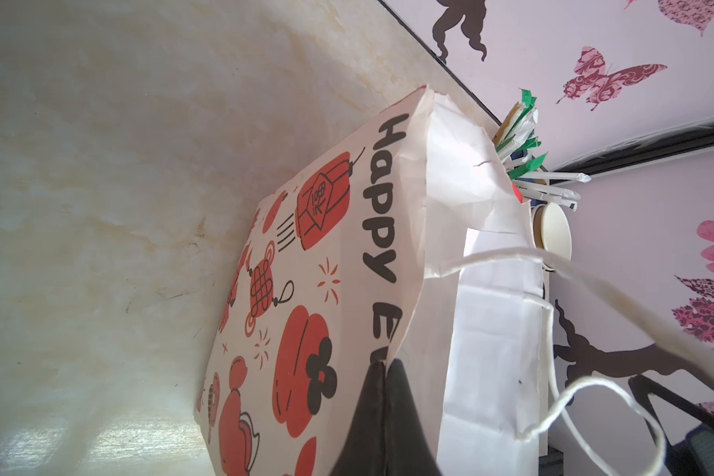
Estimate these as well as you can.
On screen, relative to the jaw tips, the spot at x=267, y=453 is lower.
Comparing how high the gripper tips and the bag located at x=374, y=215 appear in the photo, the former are lower.
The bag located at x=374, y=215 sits 6 cm from the gripper's fingertips.
